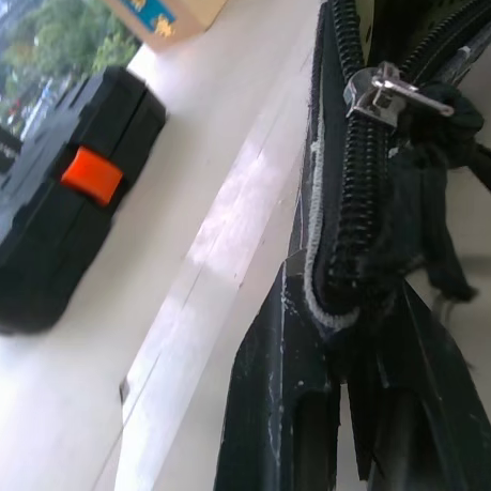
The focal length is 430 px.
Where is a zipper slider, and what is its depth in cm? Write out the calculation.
Pixel: (378, 94)
Edges: (348, 83), (453, 111)
Span in pixels = sqrt((453 - 348)^2 + (111 - 83)^2) = 109 px
Real span ≈ 1.8 cm
Distance from the camera = focal length * real span / span in pixels = 430 * 1.8 / 109 = 7.1 cm
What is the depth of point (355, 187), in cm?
6.3
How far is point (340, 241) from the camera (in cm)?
6.1
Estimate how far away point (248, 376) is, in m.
0.06
